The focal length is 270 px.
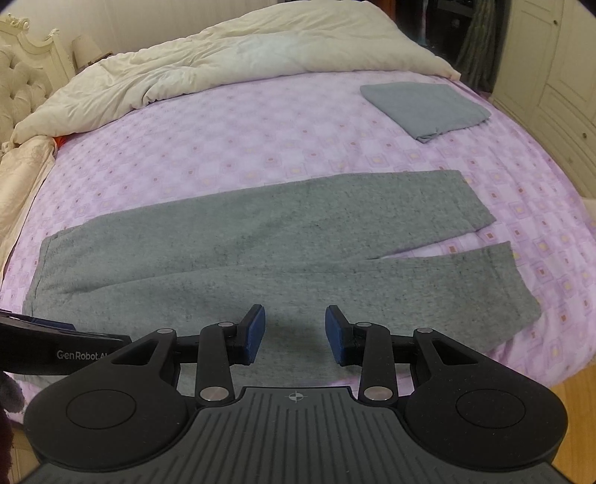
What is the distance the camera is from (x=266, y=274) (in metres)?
0.32

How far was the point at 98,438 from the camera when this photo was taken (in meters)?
0.04

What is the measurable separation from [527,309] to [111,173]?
789 millimetres

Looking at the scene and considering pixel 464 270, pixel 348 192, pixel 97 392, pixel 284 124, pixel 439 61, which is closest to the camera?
pixel 97 392

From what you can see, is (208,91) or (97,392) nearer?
(97,392)

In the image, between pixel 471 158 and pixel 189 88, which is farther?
pixel 189 88

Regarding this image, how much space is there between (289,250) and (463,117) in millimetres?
517

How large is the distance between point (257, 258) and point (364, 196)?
0.17m

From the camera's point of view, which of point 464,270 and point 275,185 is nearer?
point 464,270

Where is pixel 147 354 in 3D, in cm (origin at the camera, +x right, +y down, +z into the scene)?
(-4.7, 3.3, 7.5)

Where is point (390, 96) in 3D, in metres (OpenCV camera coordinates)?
(0.220, -0.360, 0.540)

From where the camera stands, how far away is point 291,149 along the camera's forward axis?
0.47m

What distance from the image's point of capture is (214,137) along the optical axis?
51.9 cm

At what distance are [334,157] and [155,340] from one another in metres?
0.42

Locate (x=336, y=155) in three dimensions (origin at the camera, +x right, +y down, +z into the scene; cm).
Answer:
(6.9, -16.4, 44.6)

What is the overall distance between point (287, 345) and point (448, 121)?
54.6 cm

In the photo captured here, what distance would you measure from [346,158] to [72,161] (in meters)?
0.79

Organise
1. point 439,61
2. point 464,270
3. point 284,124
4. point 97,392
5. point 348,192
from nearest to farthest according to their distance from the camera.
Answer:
1. point 97,392
2. point 464,270
3. point 348,192
4. point 284,124
5. point 439,61

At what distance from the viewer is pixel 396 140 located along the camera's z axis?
1.506 ft

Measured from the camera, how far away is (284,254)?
0.34 m

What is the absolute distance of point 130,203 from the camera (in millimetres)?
435

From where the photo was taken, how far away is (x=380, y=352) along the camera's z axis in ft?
0.25

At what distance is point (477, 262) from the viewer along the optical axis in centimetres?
29.8
